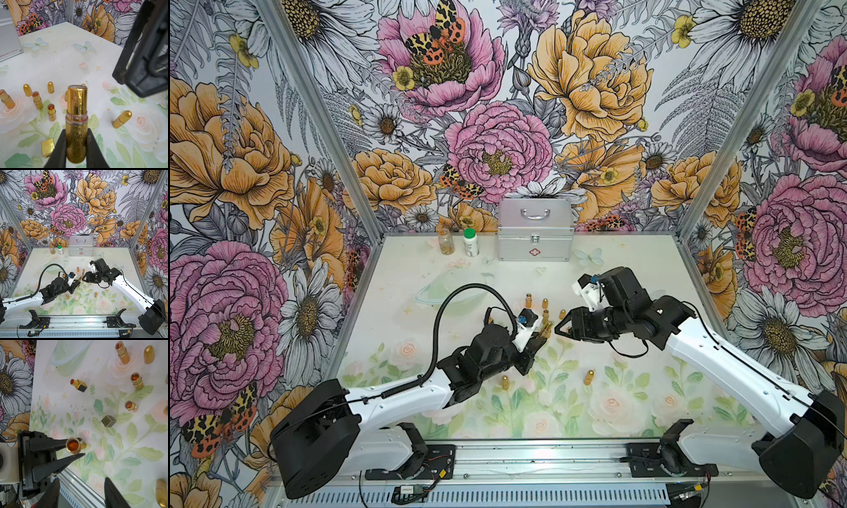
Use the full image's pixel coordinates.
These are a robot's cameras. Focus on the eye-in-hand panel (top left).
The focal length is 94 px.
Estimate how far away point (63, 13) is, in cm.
70.3
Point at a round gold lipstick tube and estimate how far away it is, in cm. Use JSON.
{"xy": [76, 101], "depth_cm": 7.8}
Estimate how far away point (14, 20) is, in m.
0.485
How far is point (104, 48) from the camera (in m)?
0.518
